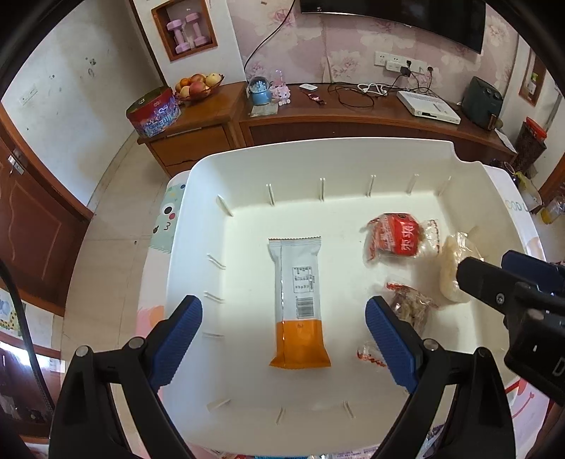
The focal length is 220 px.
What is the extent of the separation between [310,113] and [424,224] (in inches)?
33.56

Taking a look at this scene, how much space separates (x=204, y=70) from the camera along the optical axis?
2.766ft

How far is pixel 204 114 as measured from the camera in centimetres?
76.4

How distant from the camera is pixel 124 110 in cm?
150.5

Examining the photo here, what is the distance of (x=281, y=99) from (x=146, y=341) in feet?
3.622

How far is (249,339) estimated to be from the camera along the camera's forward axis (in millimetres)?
191

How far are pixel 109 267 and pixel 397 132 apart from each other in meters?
1.801

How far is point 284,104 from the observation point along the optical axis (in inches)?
35.89

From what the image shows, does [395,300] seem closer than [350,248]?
Yes

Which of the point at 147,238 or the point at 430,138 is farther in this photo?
the point at 147,238

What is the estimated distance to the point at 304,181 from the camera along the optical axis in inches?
8.97

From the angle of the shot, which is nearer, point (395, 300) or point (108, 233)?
point (395, 300)

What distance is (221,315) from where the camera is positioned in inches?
8.02

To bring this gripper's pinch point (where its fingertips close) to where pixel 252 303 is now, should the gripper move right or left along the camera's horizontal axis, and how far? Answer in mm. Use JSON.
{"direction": "left", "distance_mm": 28}

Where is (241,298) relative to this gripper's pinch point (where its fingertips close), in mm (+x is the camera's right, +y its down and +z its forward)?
(-40, 25, 82)

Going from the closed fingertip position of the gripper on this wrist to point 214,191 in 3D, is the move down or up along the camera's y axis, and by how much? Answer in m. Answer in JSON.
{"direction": "up", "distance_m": 0.086}

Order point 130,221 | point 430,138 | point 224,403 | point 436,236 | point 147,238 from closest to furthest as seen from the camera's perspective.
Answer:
point 224,403 → point 436,236 → point 430,138 → point 147,238 → point 130,221

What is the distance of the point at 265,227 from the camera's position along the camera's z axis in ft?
0.807

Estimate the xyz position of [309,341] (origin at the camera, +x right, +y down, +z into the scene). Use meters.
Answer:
(0.025, 0.087, 0.171)

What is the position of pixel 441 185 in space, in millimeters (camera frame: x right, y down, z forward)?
(211, -70, 220)

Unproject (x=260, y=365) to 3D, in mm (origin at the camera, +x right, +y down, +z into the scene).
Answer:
(-19, 117, 177)

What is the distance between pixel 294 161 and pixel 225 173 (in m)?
0.072

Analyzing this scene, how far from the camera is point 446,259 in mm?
152

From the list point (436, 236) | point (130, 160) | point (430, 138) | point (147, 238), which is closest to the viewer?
point (436, 236)

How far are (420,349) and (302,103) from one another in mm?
1084

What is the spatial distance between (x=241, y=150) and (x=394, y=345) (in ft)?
0.625

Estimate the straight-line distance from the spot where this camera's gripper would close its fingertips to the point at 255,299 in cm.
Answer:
8.8
